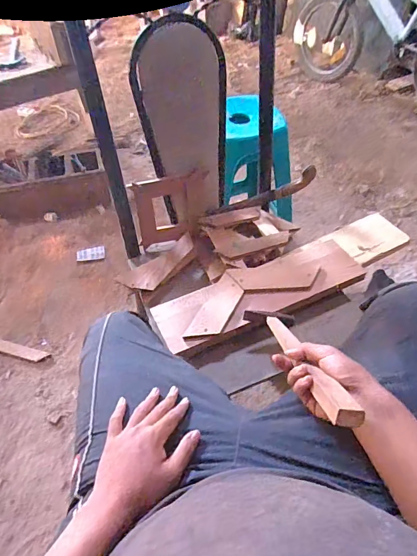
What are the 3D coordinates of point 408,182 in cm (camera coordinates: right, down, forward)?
(89.1, -42.5, 181.1)

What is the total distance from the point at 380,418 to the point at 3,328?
1190mm

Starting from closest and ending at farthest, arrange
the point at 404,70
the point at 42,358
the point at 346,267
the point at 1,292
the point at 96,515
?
the point at 96,515 < the point at 346,267 < the point at 42,358 < the point at 1,292 < the point at 404,70

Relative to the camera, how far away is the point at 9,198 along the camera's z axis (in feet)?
5.10

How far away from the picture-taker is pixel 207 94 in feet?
2.61

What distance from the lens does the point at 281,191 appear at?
38.03 inches

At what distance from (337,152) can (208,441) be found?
1715 millimetres

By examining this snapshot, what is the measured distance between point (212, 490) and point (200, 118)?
0.68 metres

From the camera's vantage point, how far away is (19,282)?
1.42 metres

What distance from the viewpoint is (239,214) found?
0.95 meters

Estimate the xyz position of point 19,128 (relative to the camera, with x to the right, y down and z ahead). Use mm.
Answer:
(-1012, -800, 2173)

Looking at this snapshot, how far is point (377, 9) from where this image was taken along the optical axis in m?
2.09

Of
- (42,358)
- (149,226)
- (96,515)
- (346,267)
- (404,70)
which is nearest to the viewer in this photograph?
(96,515)

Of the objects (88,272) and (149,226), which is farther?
(88,272)

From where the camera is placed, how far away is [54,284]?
1420 millimetres

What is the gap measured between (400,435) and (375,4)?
238.6cm

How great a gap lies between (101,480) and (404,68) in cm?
246.0

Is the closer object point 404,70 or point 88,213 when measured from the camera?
point 88,213

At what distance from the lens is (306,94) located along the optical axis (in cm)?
223.9

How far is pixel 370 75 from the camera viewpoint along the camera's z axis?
2.35 m

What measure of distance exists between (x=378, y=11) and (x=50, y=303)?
2137mm

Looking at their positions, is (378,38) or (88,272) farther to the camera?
(378,38)

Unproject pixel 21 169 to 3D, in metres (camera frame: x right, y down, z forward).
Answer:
(-0.716, -0.415, 1.553)
